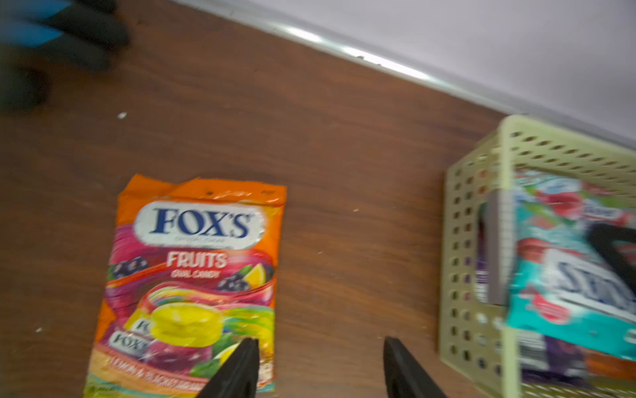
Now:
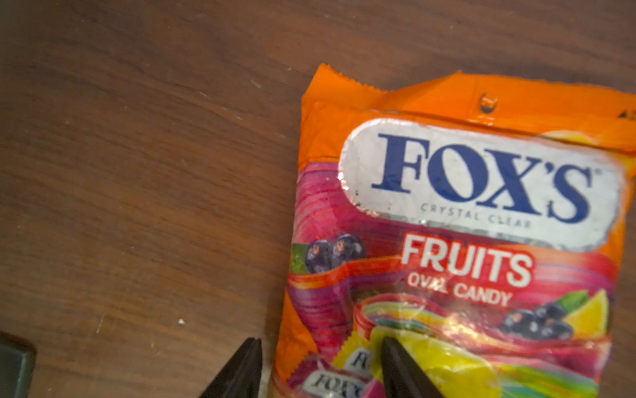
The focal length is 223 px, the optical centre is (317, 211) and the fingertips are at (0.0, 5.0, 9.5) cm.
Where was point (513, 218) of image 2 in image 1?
[216, 238]
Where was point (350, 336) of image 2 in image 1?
[135, 311]
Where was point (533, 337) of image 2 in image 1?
[232, 290]
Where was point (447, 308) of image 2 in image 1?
[191, 284]
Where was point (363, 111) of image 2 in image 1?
[148, 198]
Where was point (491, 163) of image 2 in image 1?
[206, 216]
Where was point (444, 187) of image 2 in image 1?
[184, 229]
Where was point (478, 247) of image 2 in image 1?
[202, 253]
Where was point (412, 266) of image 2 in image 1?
[173, 267]
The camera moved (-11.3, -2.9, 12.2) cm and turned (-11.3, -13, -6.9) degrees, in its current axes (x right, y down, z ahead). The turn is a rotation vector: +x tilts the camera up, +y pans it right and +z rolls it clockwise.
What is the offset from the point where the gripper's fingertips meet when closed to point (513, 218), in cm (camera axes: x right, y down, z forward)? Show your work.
Same point in image 1: (216, 238)
Lens distortion: small
Without the rotation = (216, 238) rotated by (11.3, 13, 6.9) degrees = (272, 185)
Disparity in x = 272 − 513 = -241 px
Pixels from centre = 272 − 317 = -45 px
Depth = (focal length × move right − pixels from centre × move ahead) / disparity = (223 × (-11.3) − (-45) × 12.2) / (-241) = (-2519.9 − (-549)) / (-241) = -1970.9 / (-241) = 8.2 cm
Right of the camera = (x − centre x) × depth / focal length = (513 − 317) × 8.2 / 223 = 7.2 cm
Down from the camera = (y − centre y) × depth / focal length = (218 − 211) × 8.2 / 223 = 0.3 cm
Offset = (right, down, depth) − fingertips = (7.2, 0.3, 8.2) − (0.0, 5.0, 9.5) = (7.2, -4.7, -1.3) cm
If I closed now, would that point be between the fingertips? no
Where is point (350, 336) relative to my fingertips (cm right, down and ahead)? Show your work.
Same point in image 1: (135, 311)
Lens distortion: small
Without the rotation = (135, 311) rotated by (11.3, 13, 6.9) degrees = (208, 237)
Disparity in x = 208 − 350 = -142 px
Pixels from centre = 208 − 317 = -109 px
Depth = (focal length × move right − pixels from centre × move ahead) / disparity = (223 × (-11.3) − (-109) × 12.2) / (-142) = (-2519.9 − (-1329.8)) / (-142) = -1190.1 / (-142) = 8.4 cm
Right of the camera ≈ 1.2 cm
Down from the camera ≈ 4.4 cm
Offset = (right, down, depth) − fingertips = (1.2, 4.4, 8.4) − (0.0, 5.0, 9.5) = (1.2, -0.6, -1.1) cm
If I closed now, would that point be between the fingertips? maybe
